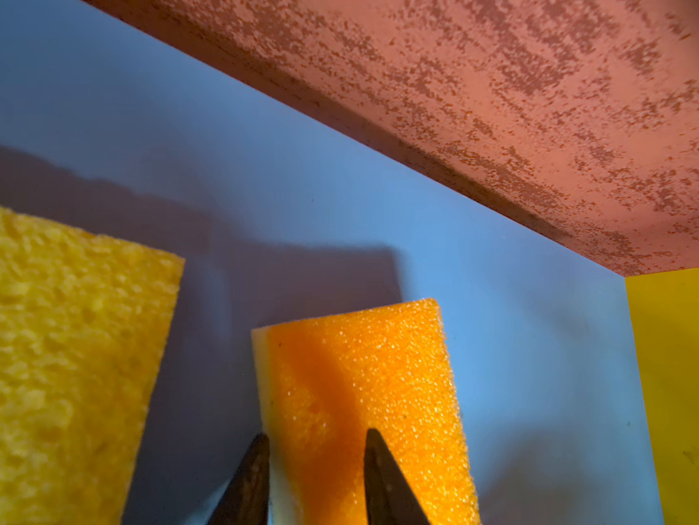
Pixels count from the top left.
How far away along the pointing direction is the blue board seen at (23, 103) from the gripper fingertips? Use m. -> Around 0.034 m.
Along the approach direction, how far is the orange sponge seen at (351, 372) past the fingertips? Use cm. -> Around 1.3 cm.
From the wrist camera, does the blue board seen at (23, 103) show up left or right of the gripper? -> Left.
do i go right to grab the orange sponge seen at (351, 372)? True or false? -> True.
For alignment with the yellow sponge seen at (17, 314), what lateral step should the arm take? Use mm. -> 62 mm left.
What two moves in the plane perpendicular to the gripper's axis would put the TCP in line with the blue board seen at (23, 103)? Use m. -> 0.080 m left / 0.084 m up.
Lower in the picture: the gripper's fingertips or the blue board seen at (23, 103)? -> The gripper's fingertips.
